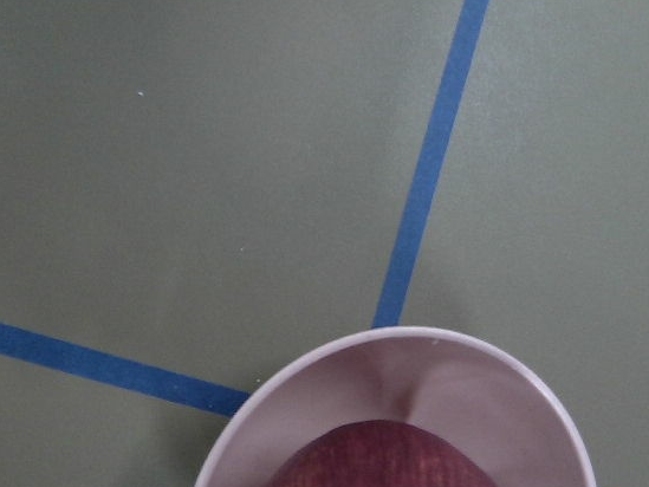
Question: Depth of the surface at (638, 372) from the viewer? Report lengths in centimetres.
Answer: 23 centimetres.

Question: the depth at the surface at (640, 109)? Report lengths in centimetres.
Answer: 24 centimetres.

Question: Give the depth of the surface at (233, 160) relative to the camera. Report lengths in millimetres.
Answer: 208 millimetres.

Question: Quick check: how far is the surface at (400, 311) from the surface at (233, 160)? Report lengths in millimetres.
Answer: 87 millimetres.

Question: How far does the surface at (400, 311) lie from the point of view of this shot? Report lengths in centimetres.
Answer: 22 centimetres.

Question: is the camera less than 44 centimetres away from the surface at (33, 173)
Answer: Yes.

